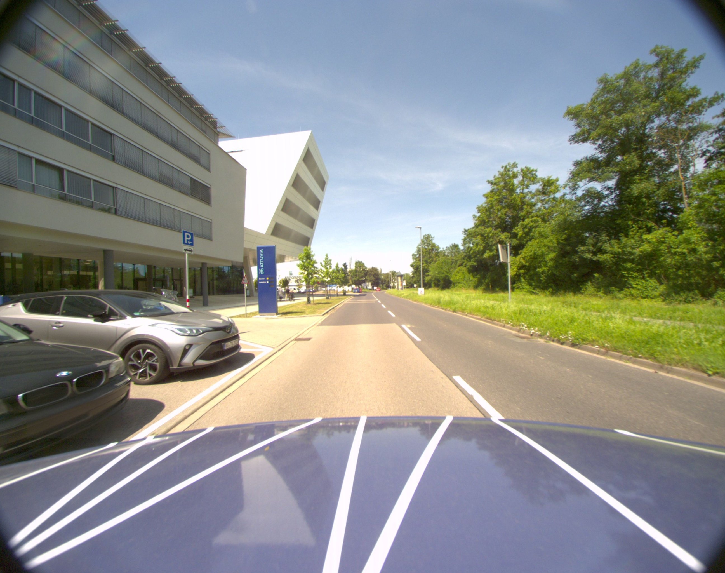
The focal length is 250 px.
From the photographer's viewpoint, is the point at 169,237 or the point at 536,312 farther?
the point at 169,237

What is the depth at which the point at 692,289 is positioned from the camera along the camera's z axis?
14.0 metres

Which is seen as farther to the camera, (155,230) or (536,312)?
(155,230)

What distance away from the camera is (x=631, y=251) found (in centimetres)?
1773

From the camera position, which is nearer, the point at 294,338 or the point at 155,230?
the point at 294,338

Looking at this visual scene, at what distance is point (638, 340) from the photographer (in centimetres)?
552

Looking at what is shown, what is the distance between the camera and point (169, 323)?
4.79m

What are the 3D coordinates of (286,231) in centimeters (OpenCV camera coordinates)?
(-1292, -958, 4225)

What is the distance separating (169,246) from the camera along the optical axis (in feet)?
63.7

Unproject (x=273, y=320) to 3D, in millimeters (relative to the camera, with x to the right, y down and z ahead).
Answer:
(-4599, 1568, 12955)

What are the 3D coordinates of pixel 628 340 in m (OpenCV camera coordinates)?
(5.82, 1.12, 5.59)

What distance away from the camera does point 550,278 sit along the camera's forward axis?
979 inches

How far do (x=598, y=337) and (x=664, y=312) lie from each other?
306 inches

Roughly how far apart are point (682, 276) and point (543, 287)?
1186 centimetres

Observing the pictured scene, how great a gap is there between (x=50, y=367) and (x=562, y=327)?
1003 centimetres

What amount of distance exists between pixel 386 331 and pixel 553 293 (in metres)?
23.2

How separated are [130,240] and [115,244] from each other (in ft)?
2.69

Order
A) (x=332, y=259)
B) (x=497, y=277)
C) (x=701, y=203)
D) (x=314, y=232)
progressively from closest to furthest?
(x=701, y=203) < (x=332, y=259) < (x=497, y=277) < (x=314, y=232)

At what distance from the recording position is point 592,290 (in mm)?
20262

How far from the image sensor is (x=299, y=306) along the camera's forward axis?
21.2 meters

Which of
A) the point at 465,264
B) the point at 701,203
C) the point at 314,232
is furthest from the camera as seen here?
the point at 465,264

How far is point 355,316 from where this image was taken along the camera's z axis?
14581 millimetres

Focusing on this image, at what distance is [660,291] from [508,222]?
2477cm
